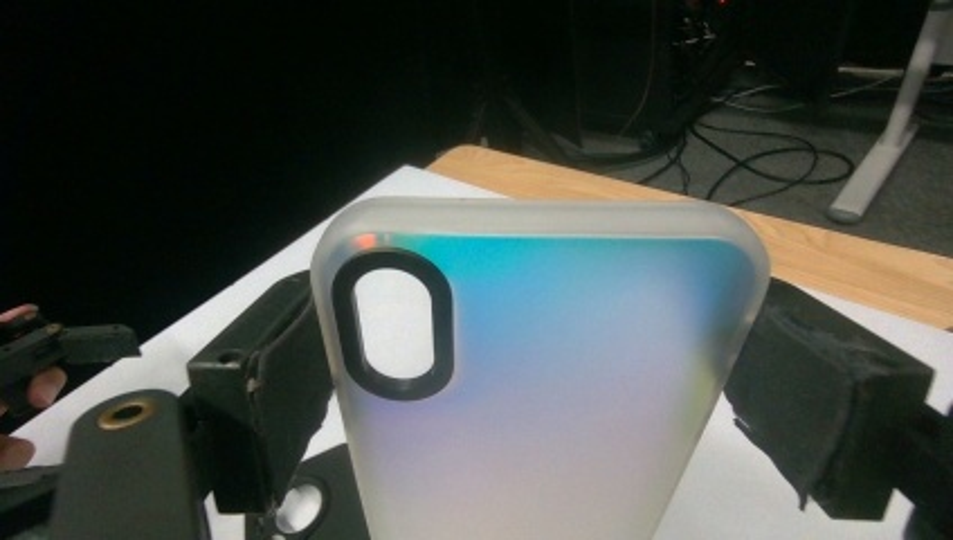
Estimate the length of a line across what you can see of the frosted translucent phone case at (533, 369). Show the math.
Actual span ≈ 6.5 cm
Edges: (333, 369), (729, 369)
Span in pixels = 729 - 333 = 396 px
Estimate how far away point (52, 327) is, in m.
0.30
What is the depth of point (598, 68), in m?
1.47
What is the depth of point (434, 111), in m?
1.53
